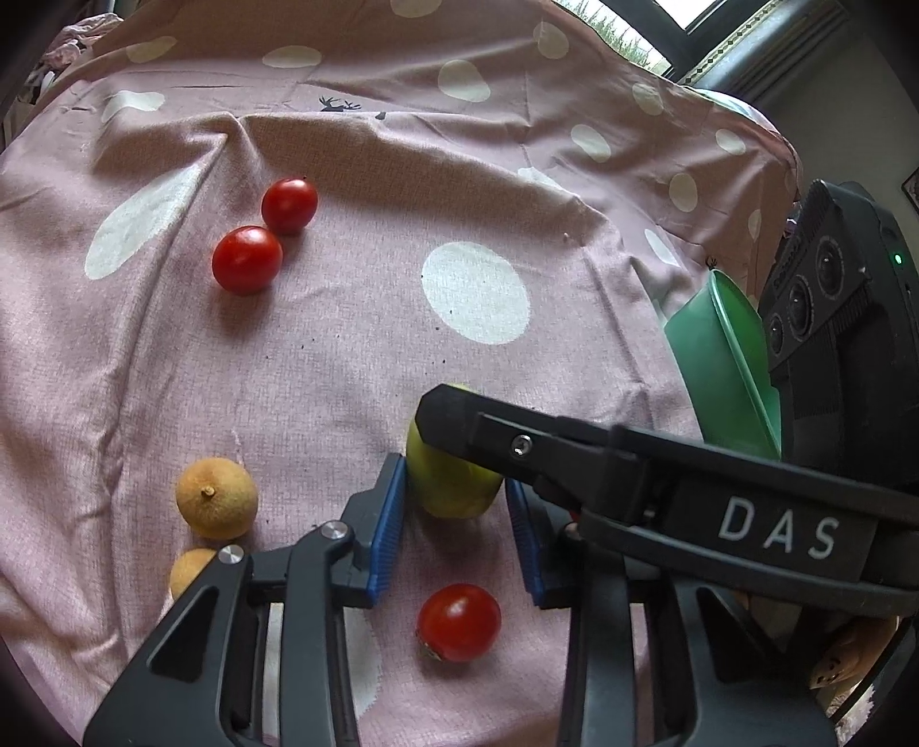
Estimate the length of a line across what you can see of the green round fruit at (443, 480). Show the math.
Real size ≈ 3.1 cm
Endpoints: (406, 457), (487, 509)
Size in pixels = √((487 - 406)² + (509 - 457)²) = 96 px
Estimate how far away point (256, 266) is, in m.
0.114
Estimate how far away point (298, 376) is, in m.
0.123
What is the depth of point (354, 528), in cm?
7.8
